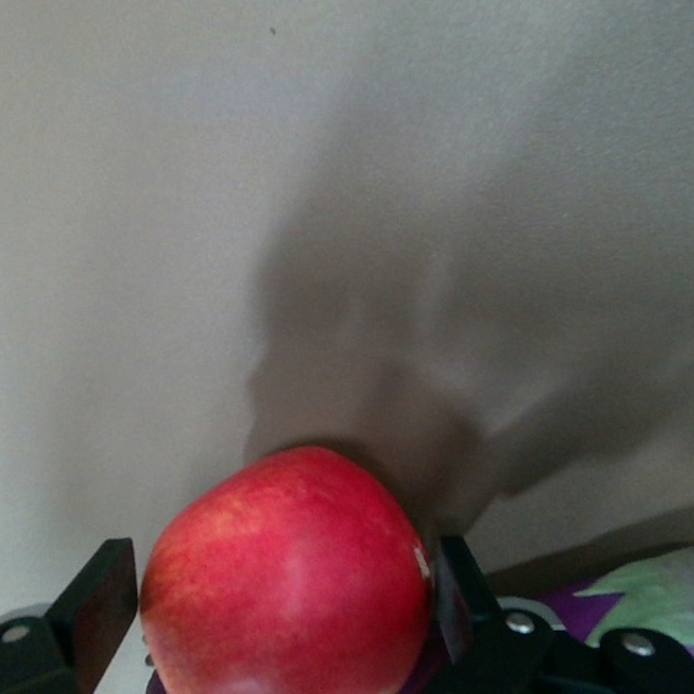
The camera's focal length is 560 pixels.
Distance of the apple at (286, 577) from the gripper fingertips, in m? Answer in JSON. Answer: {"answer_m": 0.041}
